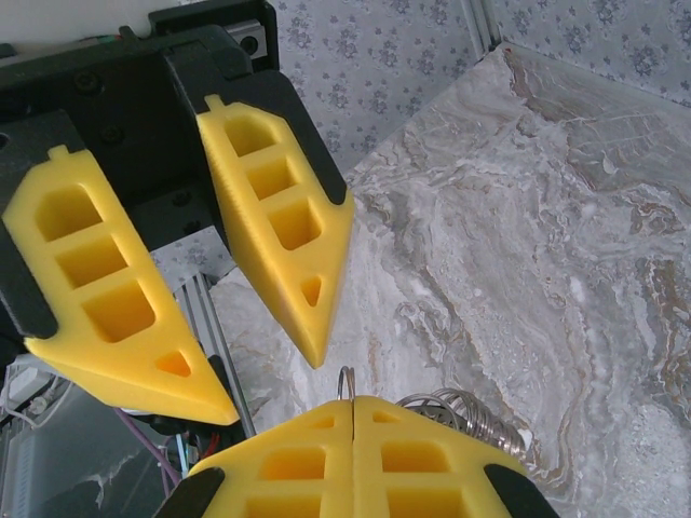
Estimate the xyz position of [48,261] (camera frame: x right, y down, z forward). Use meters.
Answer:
(-0.059, 0.000, 0.082)

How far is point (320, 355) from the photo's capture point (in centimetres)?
9.4

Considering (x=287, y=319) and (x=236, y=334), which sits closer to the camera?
(x=287, y=319)

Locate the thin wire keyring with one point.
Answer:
(347, 378)

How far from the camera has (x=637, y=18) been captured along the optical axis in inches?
20.67

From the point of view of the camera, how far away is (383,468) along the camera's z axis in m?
0.07

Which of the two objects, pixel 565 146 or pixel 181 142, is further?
pixel 565 146

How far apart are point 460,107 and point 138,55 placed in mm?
708

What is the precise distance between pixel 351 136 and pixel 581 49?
40.3 cm

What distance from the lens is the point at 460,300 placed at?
0.55 metres

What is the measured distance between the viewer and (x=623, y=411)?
408 mm

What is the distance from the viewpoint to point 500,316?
514mm

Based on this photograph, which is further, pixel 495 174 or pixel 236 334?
pixel 236 334

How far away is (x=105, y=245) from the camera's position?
8.7cm

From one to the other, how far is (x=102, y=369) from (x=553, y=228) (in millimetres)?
558

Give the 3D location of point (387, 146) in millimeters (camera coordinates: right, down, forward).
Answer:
(73, -208, 772)

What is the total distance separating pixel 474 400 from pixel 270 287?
1.415 ft

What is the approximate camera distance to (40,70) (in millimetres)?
98
